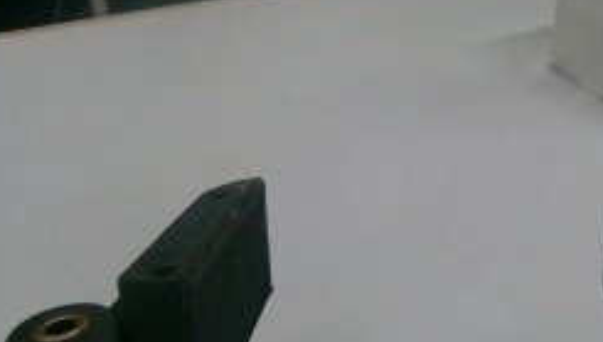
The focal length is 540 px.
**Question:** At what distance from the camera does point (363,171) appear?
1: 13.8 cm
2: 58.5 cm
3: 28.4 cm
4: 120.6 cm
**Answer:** 3

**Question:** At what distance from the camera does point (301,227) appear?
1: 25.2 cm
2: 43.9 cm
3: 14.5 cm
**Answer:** 1

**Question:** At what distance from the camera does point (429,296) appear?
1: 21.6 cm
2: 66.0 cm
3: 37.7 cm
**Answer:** 1

